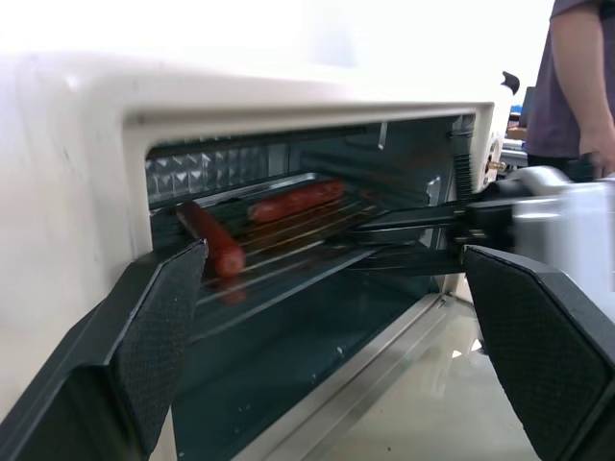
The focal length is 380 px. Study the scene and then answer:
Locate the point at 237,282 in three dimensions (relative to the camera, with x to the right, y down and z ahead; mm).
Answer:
(-41, 30, 222)

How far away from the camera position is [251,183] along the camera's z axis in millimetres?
429

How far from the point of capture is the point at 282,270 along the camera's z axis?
237mm

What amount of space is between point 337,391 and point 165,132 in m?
0.212

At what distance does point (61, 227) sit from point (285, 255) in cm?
16.8

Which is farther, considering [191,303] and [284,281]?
[284,281]

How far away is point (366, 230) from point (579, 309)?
18.1 centimetres

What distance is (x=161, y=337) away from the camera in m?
0.073

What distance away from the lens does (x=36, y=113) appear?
8.5 centimetres

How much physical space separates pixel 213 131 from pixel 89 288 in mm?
57

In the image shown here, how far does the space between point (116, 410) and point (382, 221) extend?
0.203 metres

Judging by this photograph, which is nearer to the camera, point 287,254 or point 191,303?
point 191,303

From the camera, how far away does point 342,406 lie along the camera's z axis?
244 millimetres

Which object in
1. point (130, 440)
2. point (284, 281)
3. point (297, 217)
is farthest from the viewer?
point (297, 217)

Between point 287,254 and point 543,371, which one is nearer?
point 543,371

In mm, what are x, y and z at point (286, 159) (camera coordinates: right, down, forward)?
(-26, -89, 467)

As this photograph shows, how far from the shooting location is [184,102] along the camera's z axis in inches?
4.01

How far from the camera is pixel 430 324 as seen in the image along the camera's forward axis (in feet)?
1.100

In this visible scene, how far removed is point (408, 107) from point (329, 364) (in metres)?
0.191

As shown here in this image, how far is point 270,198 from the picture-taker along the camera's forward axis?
35.1 cm

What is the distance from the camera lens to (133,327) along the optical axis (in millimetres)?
62

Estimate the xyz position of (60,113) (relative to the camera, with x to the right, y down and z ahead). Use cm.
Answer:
(-5.6, -2.7, 8.5)

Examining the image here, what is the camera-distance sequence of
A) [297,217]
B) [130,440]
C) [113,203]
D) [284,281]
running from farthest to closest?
[297,217] → [284,281] → [113,203] → [130,440]
